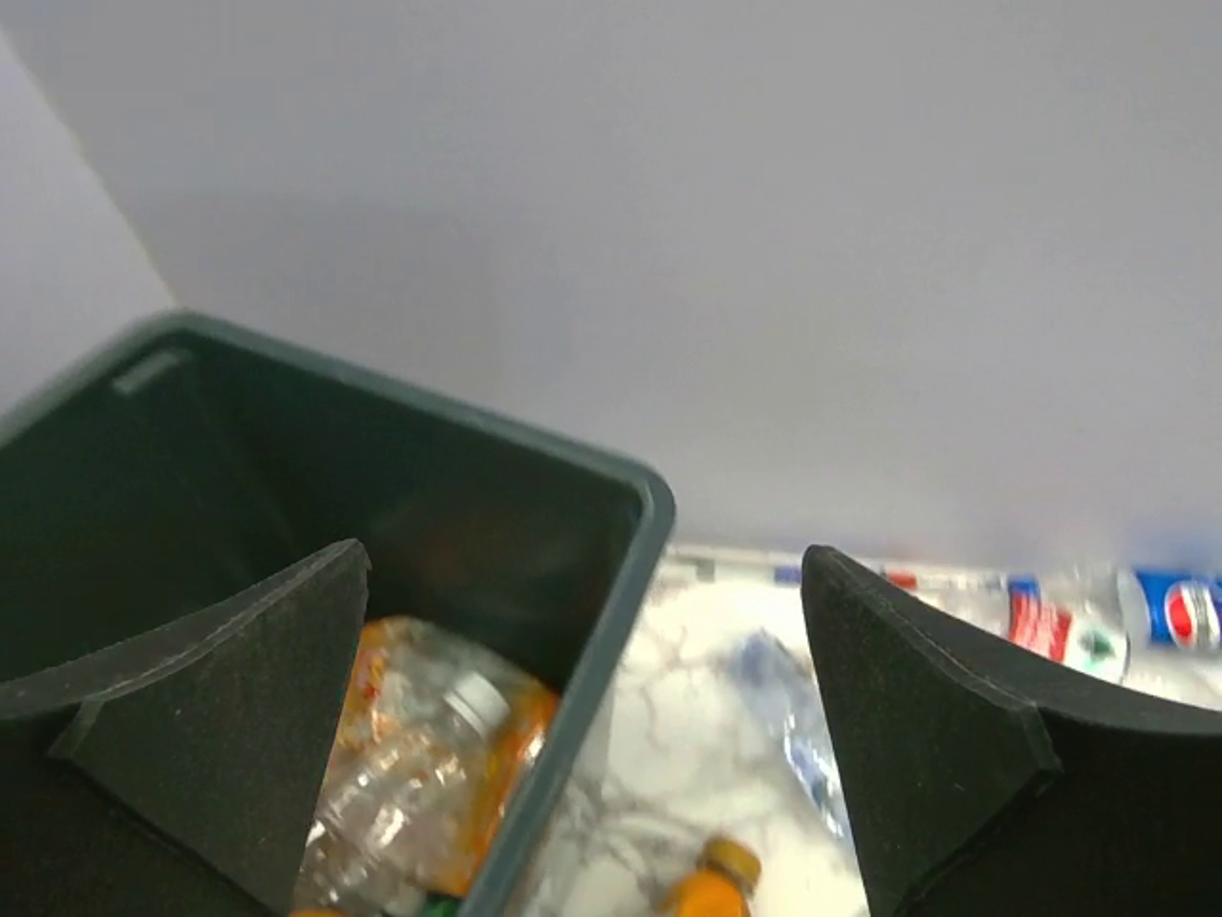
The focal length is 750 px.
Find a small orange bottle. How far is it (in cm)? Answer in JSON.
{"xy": [718, 889], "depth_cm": 45.8}
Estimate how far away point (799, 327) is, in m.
0.467
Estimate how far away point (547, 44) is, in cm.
35.1
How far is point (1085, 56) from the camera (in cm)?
32.9
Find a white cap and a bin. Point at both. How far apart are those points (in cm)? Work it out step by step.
White cap: pixel (478, 702), depth ~ 39.2 cm
Bin: pixel (205, 467), depth ~ 38.5 cm
Gap across the image ~ 18.7 cm
Depth gap = 39.2 - 38.5 = 0.7 cm
Distance = sqrt(gap across the image**2 + depth gap**2) = sqrt(18.7**2 + 0.7**2) = 18.7 cm
